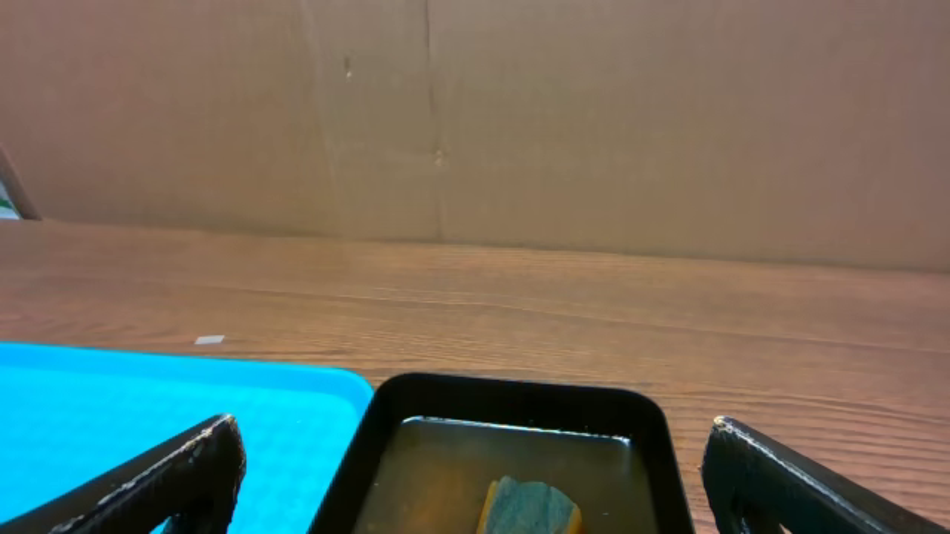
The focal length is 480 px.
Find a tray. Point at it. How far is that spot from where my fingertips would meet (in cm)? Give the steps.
Where the fingertips would meet: pixel (469, 441), depth ≈ 9.5 cm
Tray: pixel (456, 430), depth ≈ 34.0 cm
Ahead = object depth − fingertip depth = 34.0 − 9.5 = 24.5 cm
Right of the fingertips ≈ -1.0 cm
Down from the fingertips ≈ 8.3 cm
Total distance = √(ahead² + right² + down²) = √(24.5² + (-1.0)² + 8.3²) = 25.9 cm
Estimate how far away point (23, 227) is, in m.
0.741
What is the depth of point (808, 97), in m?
0.481
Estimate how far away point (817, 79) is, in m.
0.471
